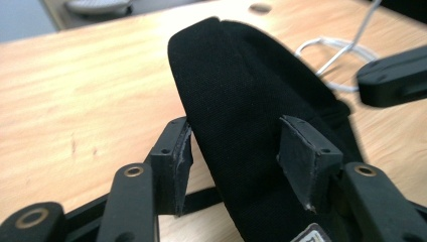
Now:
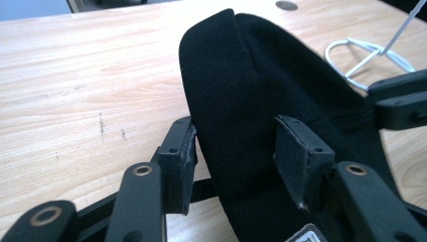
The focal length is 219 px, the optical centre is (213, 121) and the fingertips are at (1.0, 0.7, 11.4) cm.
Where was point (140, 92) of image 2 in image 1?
[112, 109]
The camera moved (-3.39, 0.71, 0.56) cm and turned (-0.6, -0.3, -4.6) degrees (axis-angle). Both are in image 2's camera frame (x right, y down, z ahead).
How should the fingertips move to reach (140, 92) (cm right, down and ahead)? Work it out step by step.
In image 1: (112, 109)
Lens distortion: small
Without the rotation = (112, 109) rotated by (0.6, 0.3, 4.6) degrees = (115, 99)
Shift in x = 115 − 140 = -25 px
Pixels from centre = 115 − 213 = -98 px
Depth = (focal length × move right − pixels from centre × move ahead) ÷ shift = (219 × (-3.39) − (-98) × 0.56) ÷ (-25) = (-742.41 − (-54.88)) ÷ (-25) = -687.53 ÷ (-25) = 27.5 cm
Right of the camera = (x − centre x) × depth ÷ focal length = (140 − 213) × 27.5 ÷ 219 = -9.2 cm
Down from the camera = (y − centre y) × depth ÷ focal length = (92 − 121) × 27.5 ÷ 219 = -3.6 cm
Offset = (right, down, depth) − fingertips = (-9.2, -3.6, 27.5) − (1.0, 0.7, 11.4) = (-10.2, -4.3, 16.1) cm
Would closing now pinch that exact spot? no
